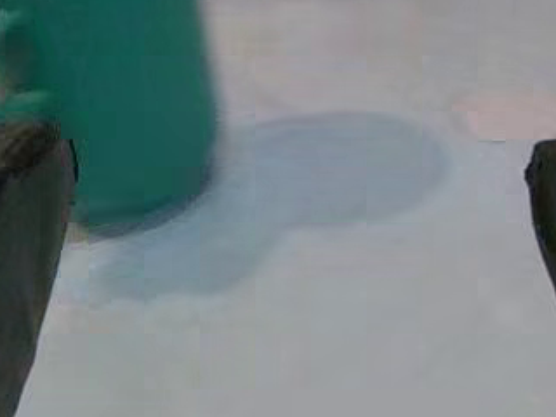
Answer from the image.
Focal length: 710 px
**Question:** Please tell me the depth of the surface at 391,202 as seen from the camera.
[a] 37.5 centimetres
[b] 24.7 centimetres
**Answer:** b

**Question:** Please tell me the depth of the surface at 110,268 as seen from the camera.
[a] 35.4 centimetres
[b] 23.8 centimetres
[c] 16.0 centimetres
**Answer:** b

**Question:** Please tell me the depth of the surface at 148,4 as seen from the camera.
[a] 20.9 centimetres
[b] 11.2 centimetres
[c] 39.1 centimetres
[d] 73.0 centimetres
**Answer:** a

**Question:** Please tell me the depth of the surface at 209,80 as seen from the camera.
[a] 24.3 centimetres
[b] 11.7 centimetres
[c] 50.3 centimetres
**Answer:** a

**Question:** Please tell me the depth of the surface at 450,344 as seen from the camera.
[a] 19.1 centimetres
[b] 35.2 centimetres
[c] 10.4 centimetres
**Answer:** a

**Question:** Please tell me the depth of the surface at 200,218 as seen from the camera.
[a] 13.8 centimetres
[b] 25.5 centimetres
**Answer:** b

